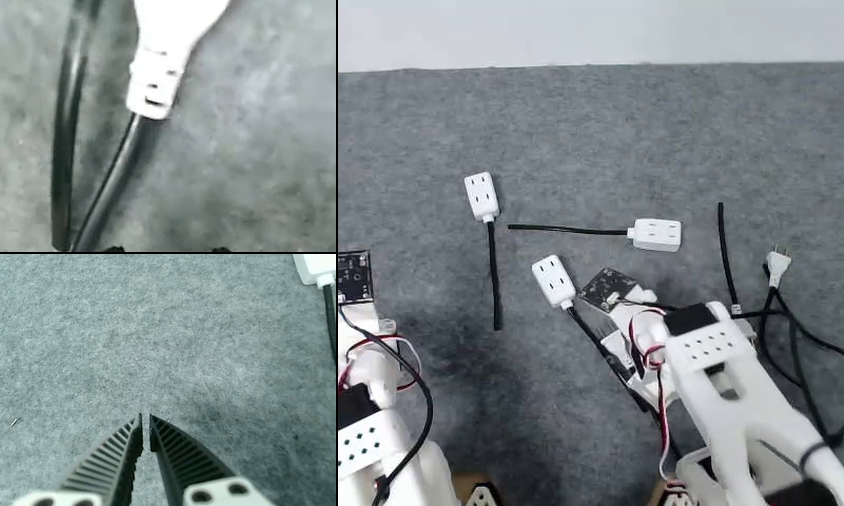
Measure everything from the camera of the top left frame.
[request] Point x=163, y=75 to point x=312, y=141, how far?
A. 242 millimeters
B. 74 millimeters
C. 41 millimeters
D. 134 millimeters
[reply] C. 41 millimeters
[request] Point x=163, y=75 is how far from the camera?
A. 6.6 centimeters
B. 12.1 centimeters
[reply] B. 12.1 centimeters
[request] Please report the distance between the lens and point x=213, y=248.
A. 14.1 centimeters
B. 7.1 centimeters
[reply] A. 14.1 centimeters
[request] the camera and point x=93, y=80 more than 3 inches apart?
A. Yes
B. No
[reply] A. Yes
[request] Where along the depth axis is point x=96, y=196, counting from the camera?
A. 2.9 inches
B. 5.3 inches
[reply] B. 5.3 inches
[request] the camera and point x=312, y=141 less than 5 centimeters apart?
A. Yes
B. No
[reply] B. No
